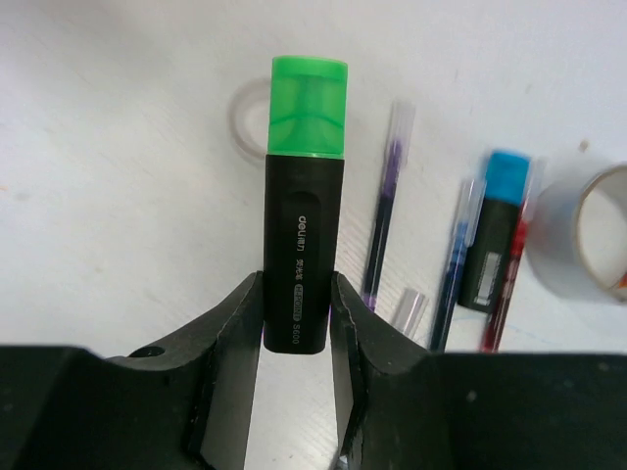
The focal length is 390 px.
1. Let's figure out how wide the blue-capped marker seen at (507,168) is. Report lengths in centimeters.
2.2
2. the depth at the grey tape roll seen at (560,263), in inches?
9.0
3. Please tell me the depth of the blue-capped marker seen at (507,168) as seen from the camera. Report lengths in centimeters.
24.6
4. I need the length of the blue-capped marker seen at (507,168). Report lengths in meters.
0.104
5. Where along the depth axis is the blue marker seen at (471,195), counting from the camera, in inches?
10.2
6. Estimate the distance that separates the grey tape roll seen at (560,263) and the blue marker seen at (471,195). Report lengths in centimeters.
6.8
